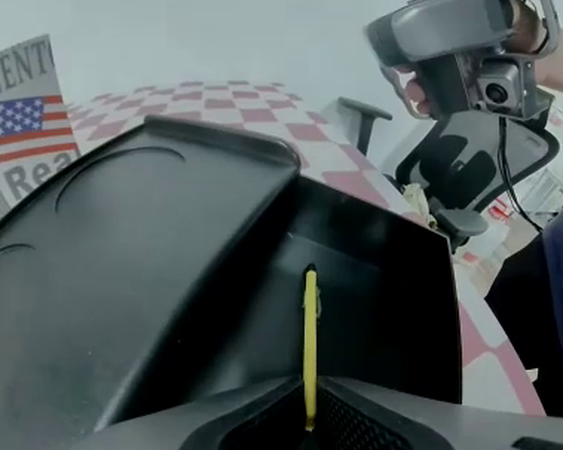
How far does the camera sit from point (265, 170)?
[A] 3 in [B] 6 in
[B]
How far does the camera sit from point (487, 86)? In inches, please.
5 in.
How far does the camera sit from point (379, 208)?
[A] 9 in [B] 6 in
[B]
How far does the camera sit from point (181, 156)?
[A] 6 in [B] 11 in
[A]
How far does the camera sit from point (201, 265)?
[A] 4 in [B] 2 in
[A]
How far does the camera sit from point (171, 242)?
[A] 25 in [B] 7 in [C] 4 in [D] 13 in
[C]
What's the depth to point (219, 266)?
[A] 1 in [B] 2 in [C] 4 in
[C]
